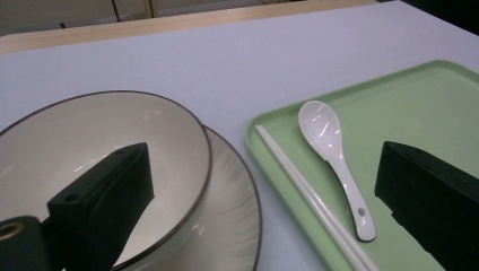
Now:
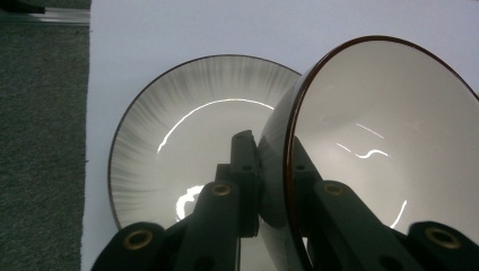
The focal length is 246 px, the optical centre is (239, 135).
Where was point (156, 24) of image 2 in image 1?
[32, 110]
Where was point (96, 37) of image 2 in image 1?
out of view
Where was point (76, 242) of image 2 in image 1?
out of view
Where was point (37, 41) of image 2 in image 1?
out of view
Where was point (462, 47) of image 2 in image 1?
[353, 46]
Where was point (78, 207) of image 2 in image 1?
out of view
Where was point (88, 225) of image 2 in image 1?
out of view
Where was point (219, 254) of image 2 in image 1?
on the gripper
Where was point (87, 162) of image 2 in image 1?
out of view
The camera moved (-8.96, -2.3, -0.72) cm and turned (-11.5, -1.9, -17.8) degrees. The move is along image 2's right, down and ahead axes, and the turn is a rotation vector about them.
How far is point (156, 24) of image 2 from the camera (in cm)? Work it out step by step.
Same point in image 1: (32, 110)
Lens distortion: small
Corrected for the turn = (32, 110) rotated by (11.5, 1.9, 17.8) degrees = (58, -4)
Shift in x = 58 − 156 = -98 px
Pixels from centre = 58 − 239 = -181 px
Depth = (focal length × move right − pixels from centre × move ahead) / shift = (246 × (-8.96) − (-181) × (-0.72)) / (-98) = (-2204.16 − 130.32) / (-98) = -2334.48 / (-98) = 23.8 cm
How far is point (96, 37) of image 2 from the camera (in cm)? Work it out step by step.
Same point in image 1: out of view, so can't triangulate
Estimated depth ≈ 21.3 cm
